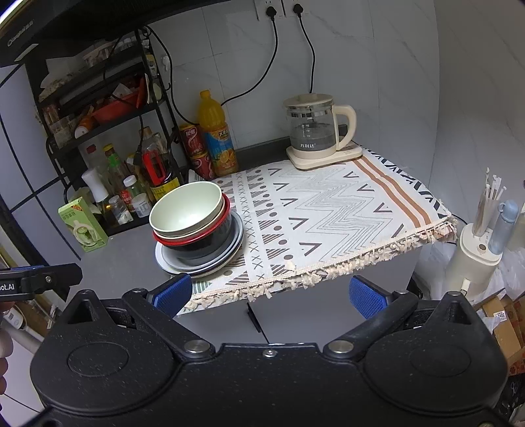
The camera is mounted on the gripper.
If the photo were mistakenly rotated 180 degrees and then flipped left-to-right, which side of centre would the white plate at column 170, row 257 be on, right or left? left
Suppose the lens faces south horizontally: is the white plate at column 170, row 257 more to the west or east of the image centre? east
